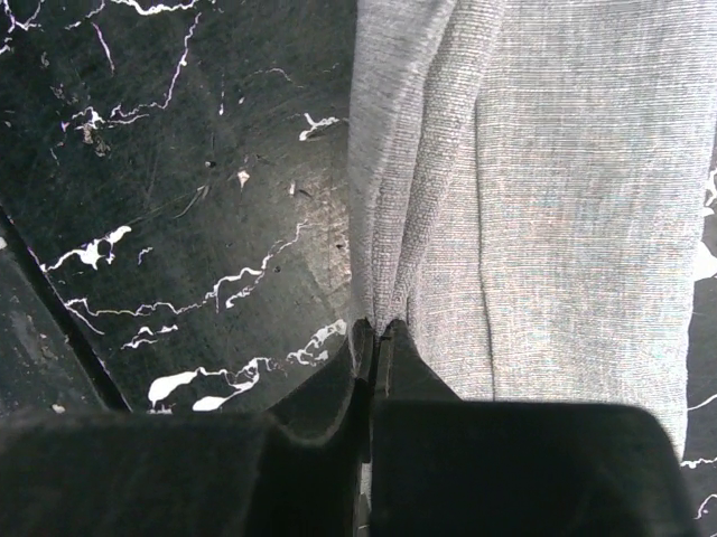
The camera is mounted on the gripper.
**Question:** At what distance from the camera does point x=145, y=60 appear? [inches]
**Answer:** 7.4in

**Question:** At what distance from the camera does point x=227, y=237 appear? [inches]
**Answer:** 7.8in

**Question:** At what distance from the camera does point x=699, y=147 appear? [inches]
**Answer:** 6.3in

